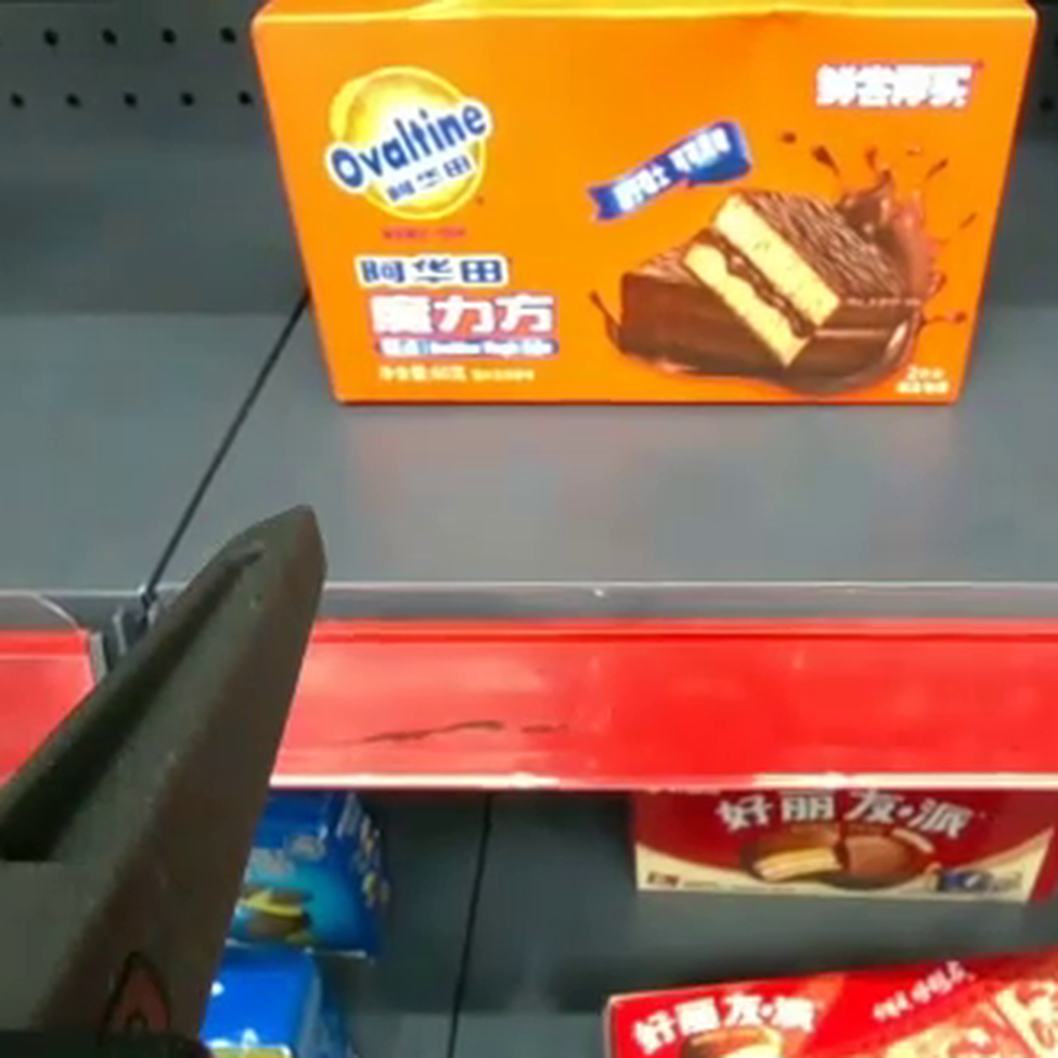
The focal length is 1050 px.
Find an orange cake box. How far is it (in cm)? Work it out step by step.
Pixel: (644, 197)
Edges: (291, 200), (998, 200)
Size in pixels = 998 − 291 = 707 px
Real size ≈ 18.4 cm
Distance from the camera = focal length × real size ÷ size in pixels = 1050 × 18.4 ÷ 707 = 27.3 cm
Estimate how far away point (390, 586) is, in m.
0.24
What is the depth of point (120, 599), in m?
0.24
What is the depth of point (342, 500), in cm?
26.8
